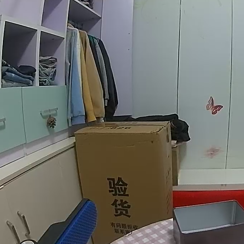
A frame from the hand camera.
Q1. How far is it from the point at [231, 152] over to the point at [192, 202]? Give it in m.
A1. About 0.54 meters

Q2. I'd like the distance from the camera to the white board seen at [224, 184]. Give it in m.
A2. About 1.31 meters

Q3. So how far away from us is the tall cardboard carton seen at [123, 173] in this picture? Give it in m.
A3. About 1.05 meters

